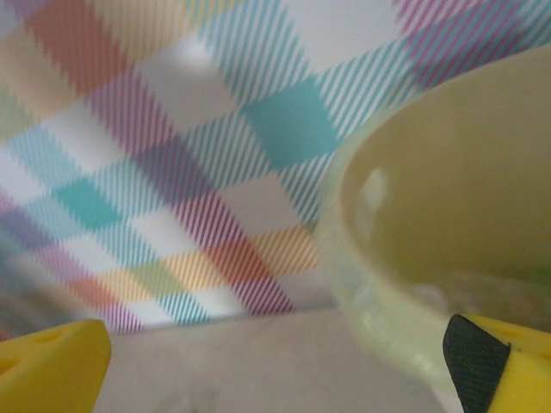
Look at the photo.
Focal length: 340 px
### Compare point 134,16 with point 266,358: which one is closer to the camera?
Point 134,16.

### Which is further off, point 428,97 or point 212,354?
Point 212,354.

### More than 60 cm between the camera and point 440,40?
No.

